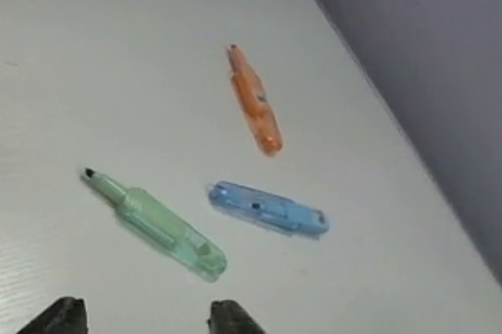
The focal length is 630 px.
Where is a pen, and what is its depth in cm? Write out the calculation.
Pixel: (142, 213)
Edges: (85, 169), (222, 274)
Apparent span = √((222 - 85)² + (274 - 169)²) = 173 px
True span ≈ 11.8 cm
Depth = focal length · true span / apparent span = 630 · 11.8 / 173 = 43.0 cm
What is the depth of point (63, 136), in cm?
42.8
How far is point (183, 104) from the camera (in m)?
0.518
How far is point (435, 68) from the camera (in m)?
0.737
